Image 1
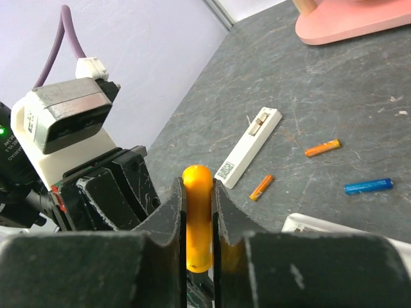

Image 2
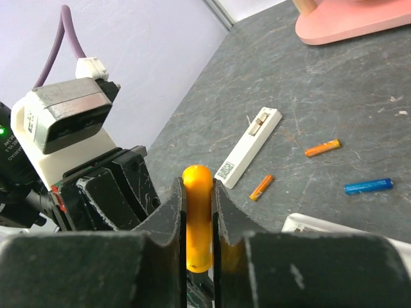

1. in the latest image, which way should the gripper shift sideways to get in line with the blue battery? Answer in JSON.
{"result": "right"}
